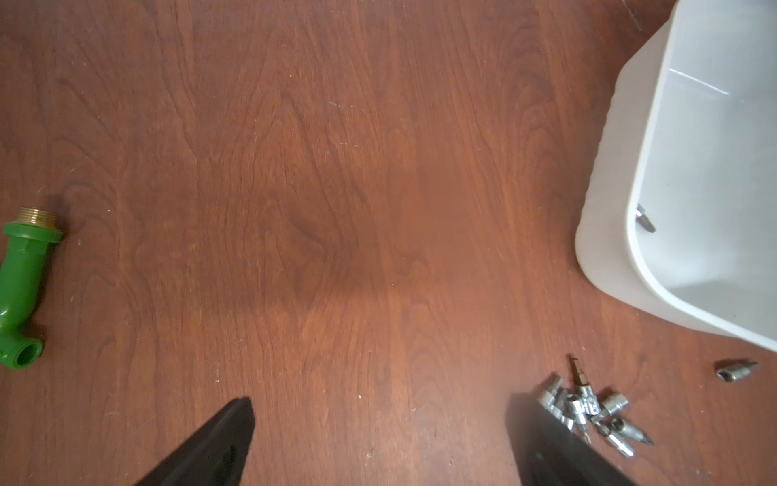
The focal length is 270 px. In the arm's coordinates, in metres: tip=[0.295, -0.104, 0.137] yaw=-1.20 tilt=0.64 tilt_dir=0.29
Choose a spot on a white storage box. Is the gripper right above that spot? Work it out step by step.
White storage box: at (686, 157)
Spot straight below the gripper: (376, 343)
Gap right in the image ≈ 0.295 m
Gap up in the image ≈ 0.154 m
Image right, in the arm's axes = (cos(yaw), sin(yaw)) = (cos(-1.20), sin(-1.20)) = (0.362, -0.932)
Image up, in the arm's axes = (-sin(yaw), cos(yaw)) = (0.932, 0.362)
Move = gap right · image right + gap up · image up = 0.295 · (0.362, -0.932) + 0.154 · (0.932, 0.362) = (0.250, -0.219) m
New position = tip + move = (0.295, -0.104) + (0.250, -0.219) = (0.545, -0.323) m
Distance to move = √(0.250² + (-0.219)²) = 0.332 m
Lined up (within 0.02 m)? 0.332 ≥ 0.02, so no
